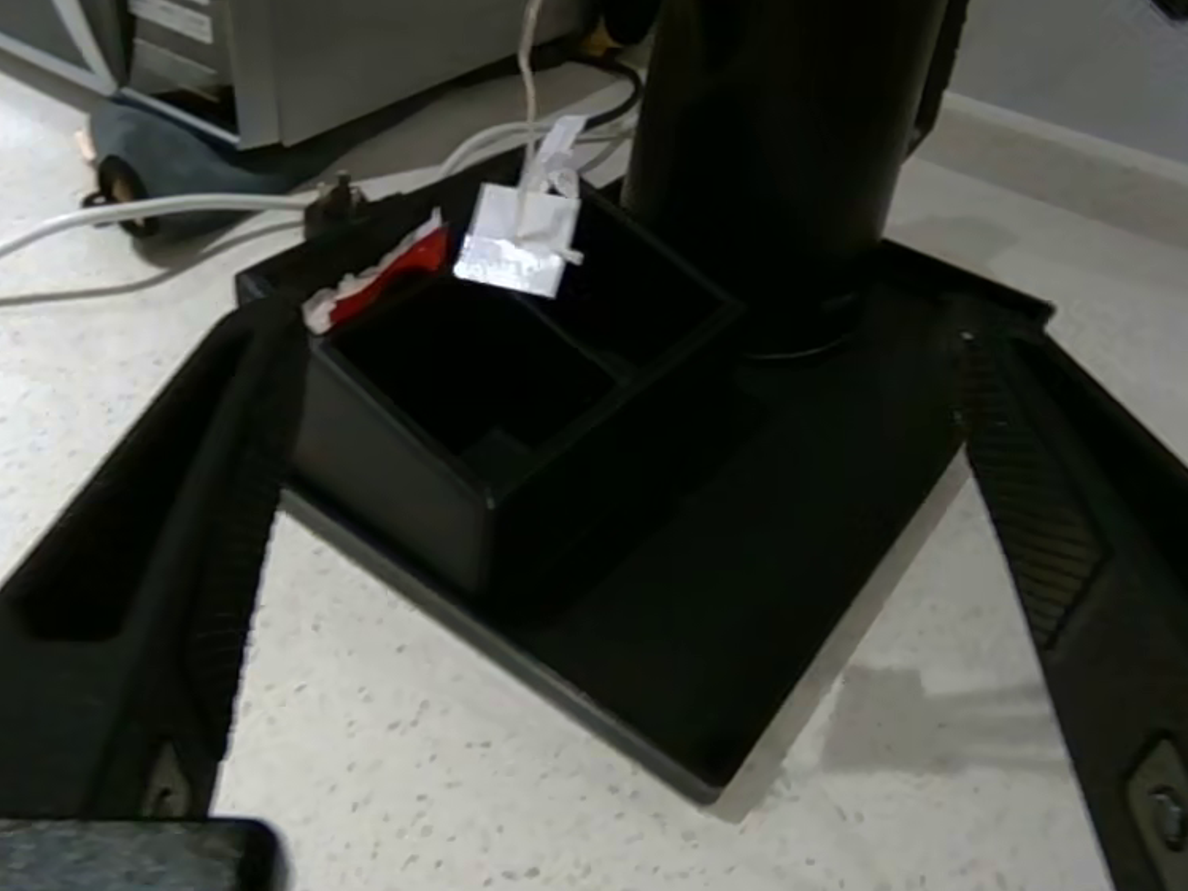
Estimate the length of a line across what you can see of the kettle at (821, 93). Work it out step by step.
Actual span: about 12.0 cm
Opposite edges: (658, 32), (915, 129)
Span in the image = sqrt((915 - 658)^2 + (129 - 32)^2) = 275 px
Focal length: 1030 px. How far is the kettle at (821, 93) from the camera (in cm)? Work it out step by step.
Distance from the camera = focal length * actual span / span in the image = 1030 * 12.0 / 275 = 44.9 cm
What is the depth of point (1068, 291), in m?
0.56
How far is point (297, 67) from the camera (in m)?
0.57
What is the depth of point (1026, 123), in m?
0.65
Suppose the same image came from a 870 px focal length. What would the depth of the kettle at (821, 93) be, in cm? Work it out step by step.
Distance from the camera = focal length * actual span / span in the image = 870 * 12.0 / 275 = 38.0 cm
